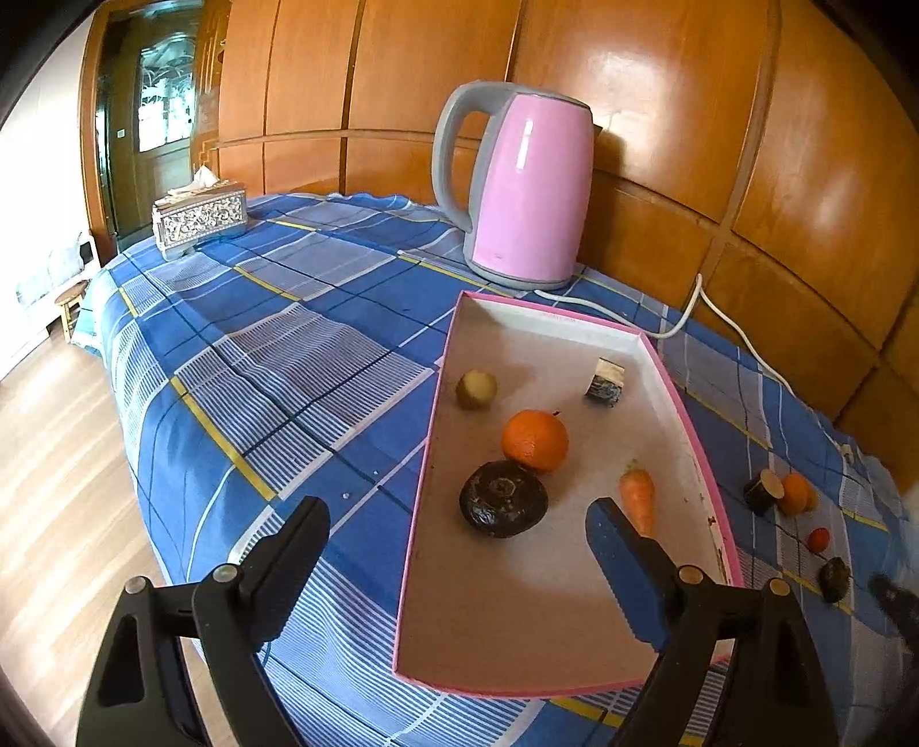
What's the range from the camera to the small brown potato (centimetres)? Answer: 23.1 cm
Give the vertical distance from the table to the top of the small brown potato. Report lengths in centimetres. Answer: 2.4 cm
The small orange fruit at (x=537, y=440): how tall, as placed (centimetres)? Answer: 3.7 cm
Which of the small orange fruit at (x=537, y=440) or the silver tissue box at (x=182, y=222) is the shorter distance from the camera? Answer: the small orange fruit
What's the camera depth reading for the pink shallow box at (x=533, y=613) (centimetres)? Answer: 14.7 cm
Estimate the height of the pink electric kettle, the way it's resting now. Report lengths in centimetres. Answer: 22.1 cm
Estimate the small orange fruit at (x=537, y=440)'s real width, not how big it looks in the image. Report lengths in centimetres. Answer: 3.7 cm
